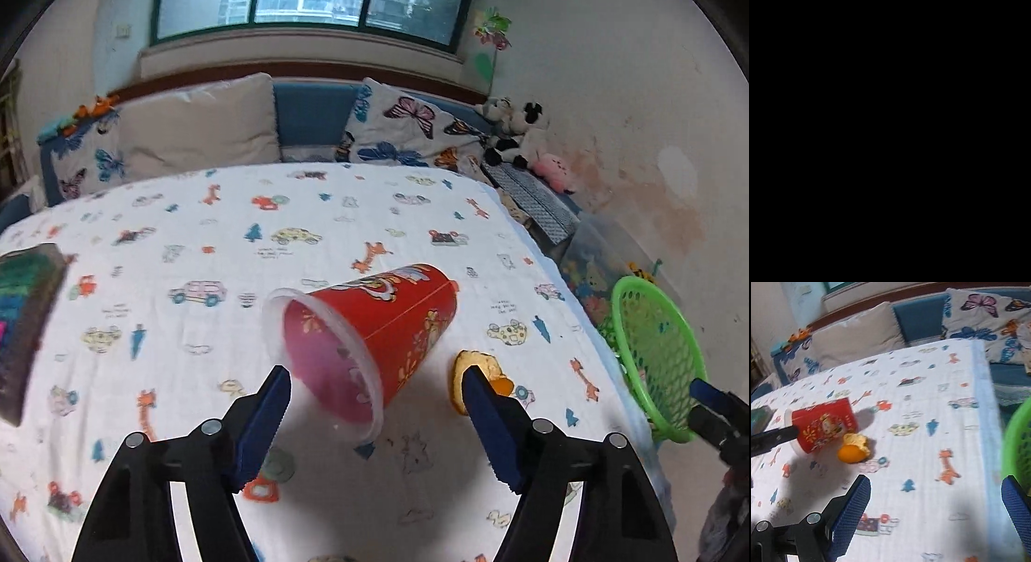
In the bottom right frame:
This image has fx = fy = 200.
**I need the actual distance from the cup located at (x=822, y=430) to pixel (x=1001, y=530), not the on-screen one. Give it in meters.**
0.282m

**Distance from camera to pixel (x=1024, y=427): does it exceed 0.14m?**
Yep

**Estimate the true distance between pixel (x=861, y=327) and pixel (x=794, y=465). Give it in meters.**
1.020m

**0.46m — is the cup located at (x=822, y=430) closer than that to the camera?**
Yep

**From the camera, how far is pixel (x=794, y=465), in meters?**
0.343m

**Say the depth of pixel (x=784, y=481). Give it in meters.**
0.323m

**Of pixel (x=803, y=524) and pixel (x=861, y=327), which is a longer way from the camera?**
Pixel (x=861, y=327)

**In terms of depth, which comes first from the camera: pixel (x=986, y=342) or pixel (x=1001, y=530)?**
Pixel (x=1001, y=530)

